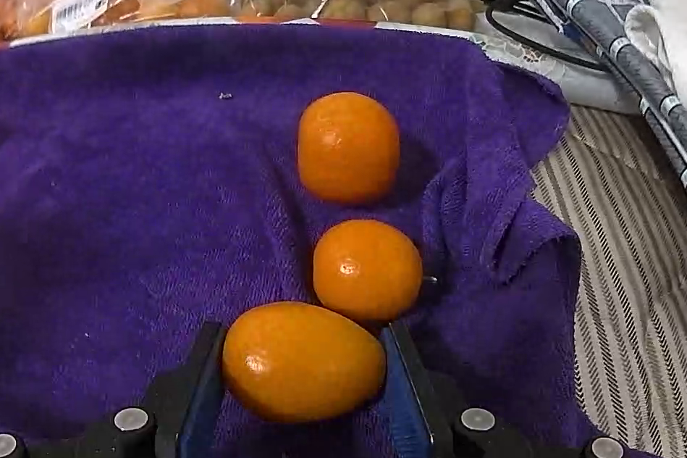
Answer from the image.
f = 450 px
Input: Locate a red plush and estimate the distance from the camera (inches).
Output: not in view
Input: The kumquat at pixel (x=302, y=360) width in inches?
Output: 1.6
